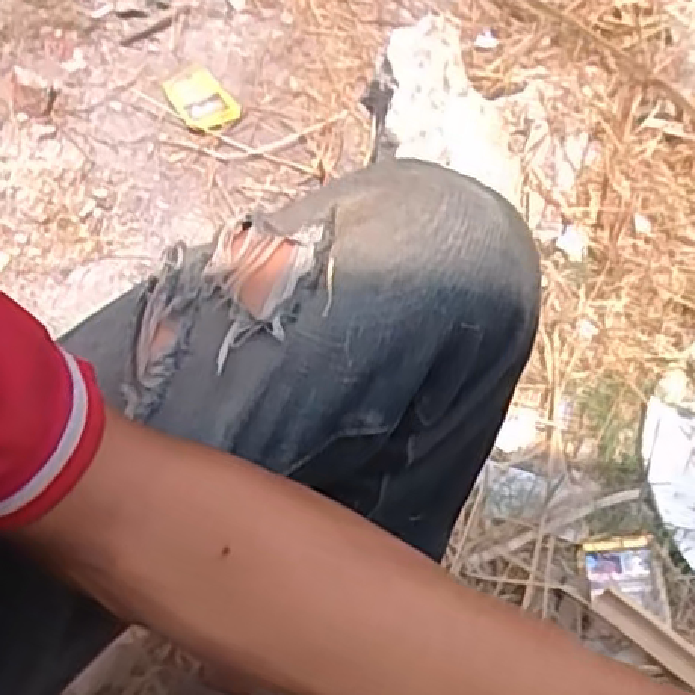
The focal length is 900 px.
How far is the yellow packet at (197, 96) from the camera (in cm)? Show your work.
Edges: (180, 73), (224, 128)
Real size ≈ 8.9 cm
Apparent size = sqrt((224 - 180)^2 + (128 - 73)^2) = 70 px
Distance from the camera = focal length * real size / apparent size = 900 * 8.9 / 70 = 114.4 cm
